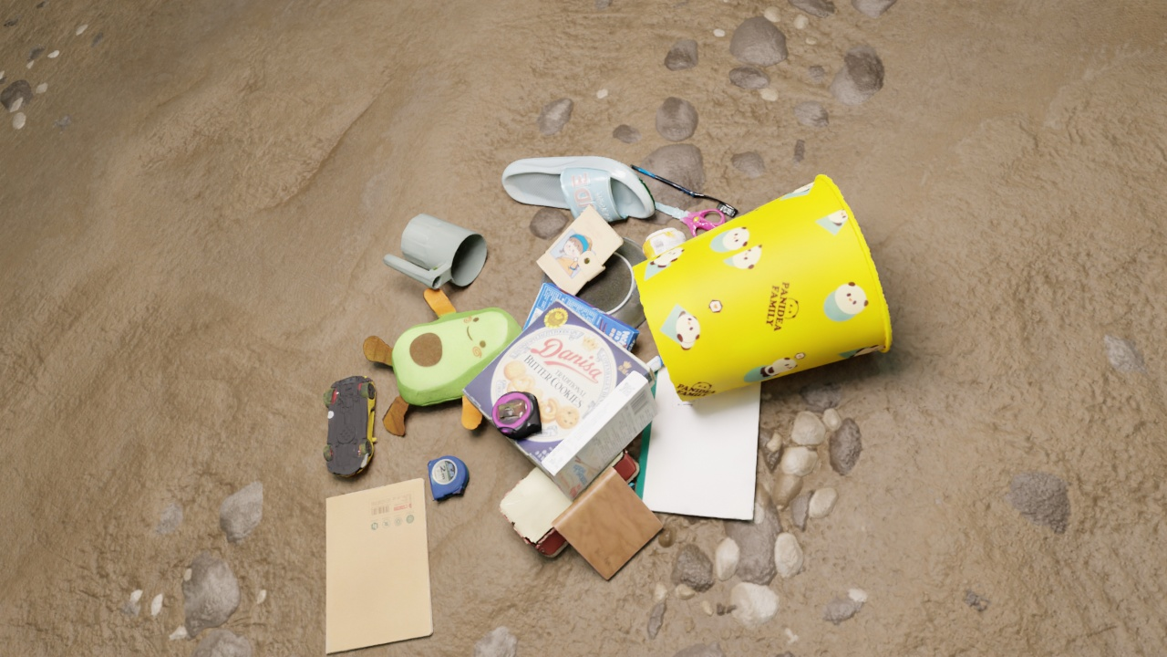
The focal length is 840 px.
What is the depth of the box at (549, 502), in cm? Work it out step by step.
Edges: (531, 546), (627, 451)
Actual size ~ 17.0 cm
Size in the image = sqrt((627 - 531)**2 + (546 - 451)**2) = 135 px
Distance from the camera = focal length * actual size / size in the image = 840 * 17.0 / 135 = 105.8 cm
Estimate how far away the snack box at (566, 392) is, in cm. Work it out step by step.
Edges: (513, 339), (625, 447)
Actual size ~ 19.9 cm
Size in the image = sqrt((625 - 513)**2 + (447 - 339)**2) = 156 px
Distance from the camera = focal length * actual size / size in the image = 840 * 19.9 / 156 = 107.2 cm
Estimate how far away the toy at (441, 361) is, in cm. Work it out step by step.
Edges: (364, 340), (513, 339)
Actual size ~ 20.8 cm
Size in the image = sqrt((513 - 364)**2 + (340 - 339)**2) = 149 px
Distance from the camera = focal length * actual size / size in the image = 840 * 20.8 / 149 = 117.3 cm
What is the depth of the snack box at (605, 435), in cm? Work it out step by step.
Edges: (552, 481), (651, 384)
Actual size ~ 16.5 cm
Size in the image = sqrt((651 - 552)**2 + (481 - 384)**2) = 139 px
Distance from the camera = focal length * actual size / size in the image = 840 * 16.5 / 139 = 99.7 cm
